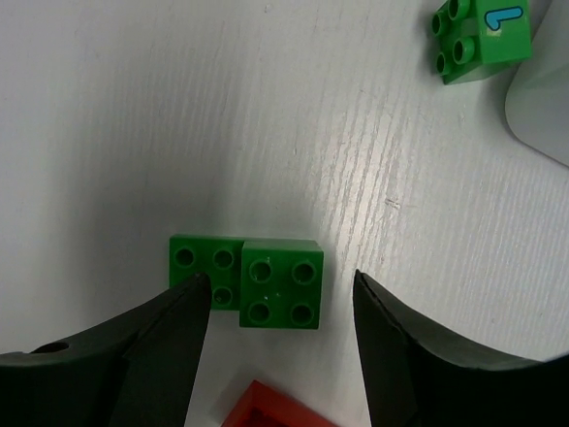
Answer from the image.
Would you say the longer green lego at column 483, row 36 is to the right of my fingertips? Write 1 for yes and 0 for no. 1
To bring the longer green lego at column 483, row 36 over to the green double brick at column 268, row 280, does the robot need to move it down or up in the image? down
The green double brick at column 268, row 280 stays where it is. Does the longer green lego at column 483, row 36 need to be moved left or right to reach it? left
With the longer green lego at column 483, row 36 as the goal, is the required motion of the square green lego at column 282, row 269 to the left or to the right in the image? right
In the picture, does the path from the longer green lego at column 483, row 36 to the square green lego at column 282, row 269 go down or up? down
